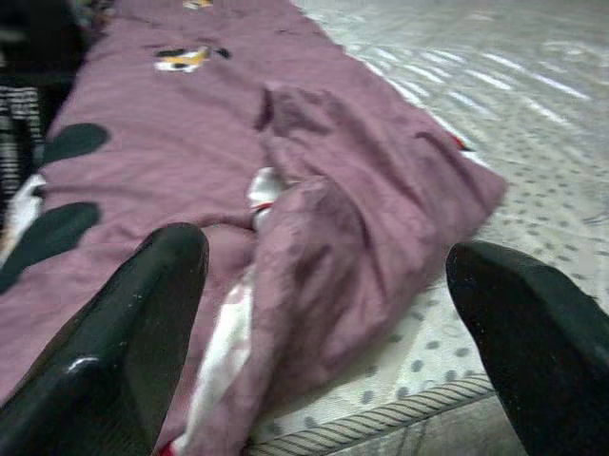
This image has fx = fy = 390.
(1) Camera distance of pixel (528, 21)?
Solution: Close to 89.6 cm.
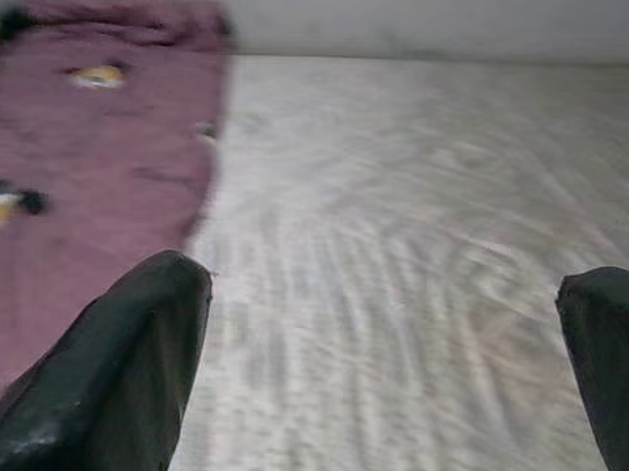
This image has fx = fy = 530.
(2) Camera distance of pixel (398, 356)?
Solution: Close to 56.8 cm.
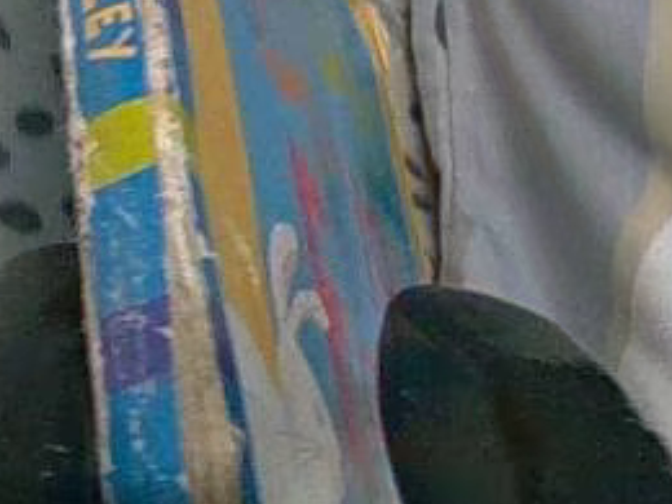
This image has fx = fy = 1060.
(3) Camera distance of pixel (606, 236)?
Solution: Close to 24.3 cm.
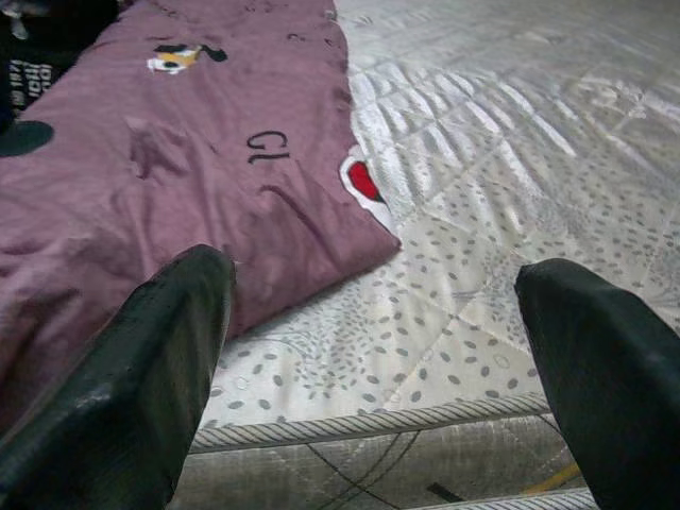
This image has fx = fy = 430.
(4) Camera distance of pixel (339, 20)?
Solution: Close to 98.4 cm.
